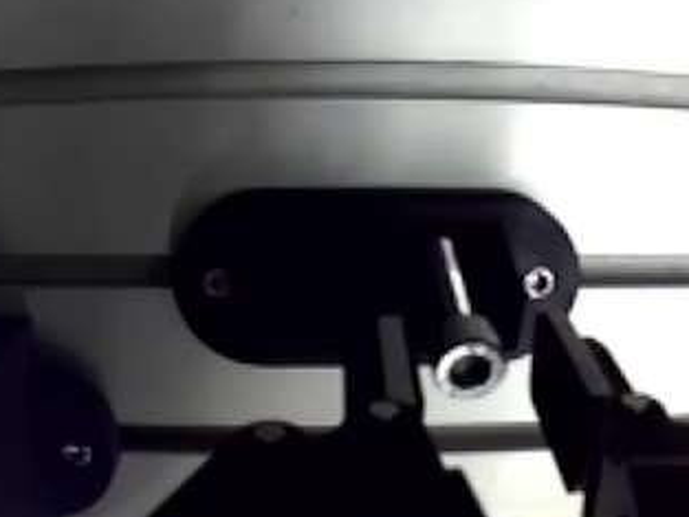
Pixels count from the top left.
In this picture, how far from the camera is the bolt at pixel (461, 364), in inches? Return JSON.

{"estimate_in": 7.0}

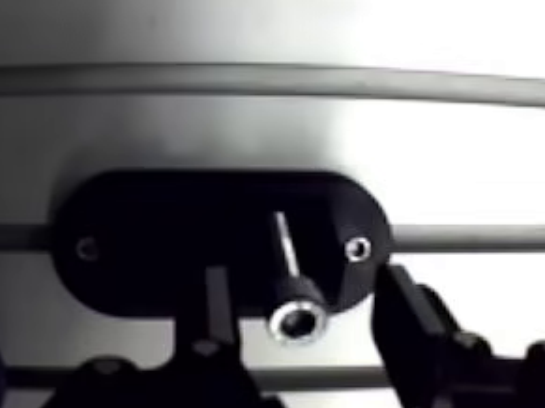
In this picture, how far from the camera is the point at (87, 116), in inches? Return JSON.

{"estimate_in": 8.3}

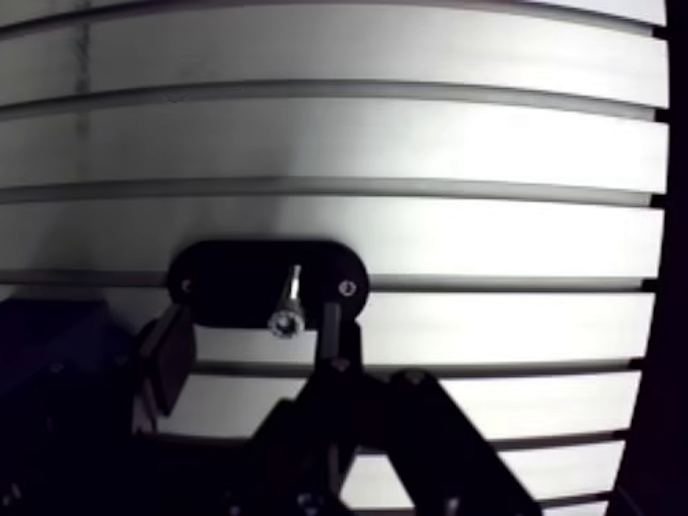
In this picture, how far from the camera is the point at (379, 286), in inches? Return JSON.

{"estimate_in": 11.0}

